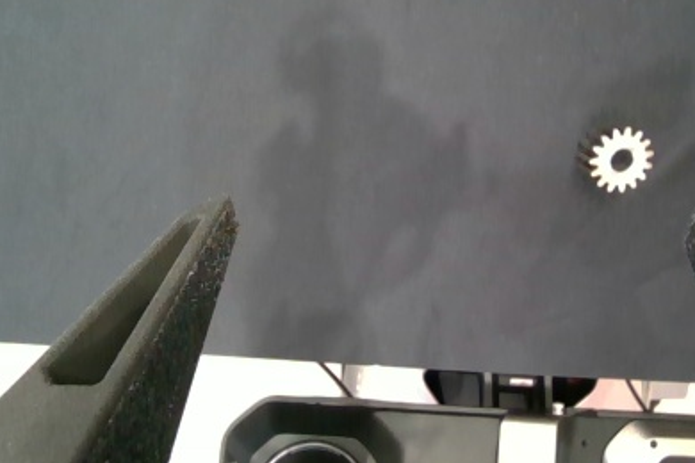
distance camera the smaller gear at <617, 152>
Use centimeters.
37.6 cm
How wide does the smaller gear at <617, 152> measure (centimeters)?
4.5 cm
